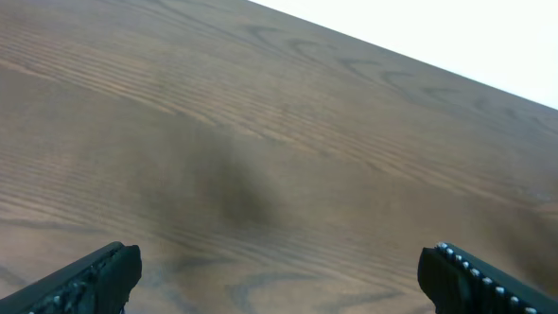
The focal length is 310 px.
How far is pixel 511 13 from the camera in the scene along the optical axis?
1.974ft

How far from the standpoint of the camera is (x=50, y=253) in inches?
12.15

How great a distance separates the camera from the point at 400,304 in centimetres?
38.2

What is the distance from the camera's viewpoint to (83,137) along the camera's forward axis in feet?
1.255

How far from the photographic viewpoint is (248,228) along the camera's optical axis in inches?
14.97

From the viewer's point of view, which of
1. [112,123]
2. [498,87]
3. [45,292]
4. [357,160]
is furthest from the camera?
[498,87]

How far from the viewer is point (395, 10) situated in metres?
0.624

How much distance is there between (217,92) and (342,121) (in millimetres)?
216

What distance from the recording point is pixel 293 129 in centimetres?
48.7

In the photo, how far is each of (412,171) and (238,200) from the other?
29.9 cm

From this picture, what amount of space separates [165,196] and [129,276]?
300 millimetres

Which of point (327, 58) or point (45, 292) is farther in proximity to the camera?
point (327, 58)

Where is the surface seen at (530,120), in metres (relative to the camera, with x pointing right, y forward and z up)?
(0.591, 0.707, 0.086)

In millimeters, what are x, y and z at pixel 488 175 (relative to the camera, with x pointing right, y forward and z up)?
(388, 560, -34)

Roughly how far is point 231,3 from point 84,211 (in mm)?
483

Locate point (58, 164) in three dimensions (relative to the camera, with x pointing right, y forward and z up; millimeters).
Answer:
(-257, 357, -8)

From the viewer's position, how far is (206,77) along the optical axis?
19.50 inches

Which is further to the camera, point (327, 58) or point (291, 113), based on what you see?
point (327, 58)

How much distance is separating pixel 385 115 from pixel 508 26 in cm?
34.5

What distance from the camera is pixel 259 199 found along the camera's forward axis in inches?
15.96

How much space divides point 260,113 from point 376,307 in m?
0.314

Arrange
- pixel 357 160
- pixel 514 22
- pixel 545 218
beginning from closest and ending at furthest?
pixel 357 160, pixel 545 218, pixel 514 22

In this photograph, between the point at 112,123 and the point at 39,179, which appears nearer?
the point at 39,179
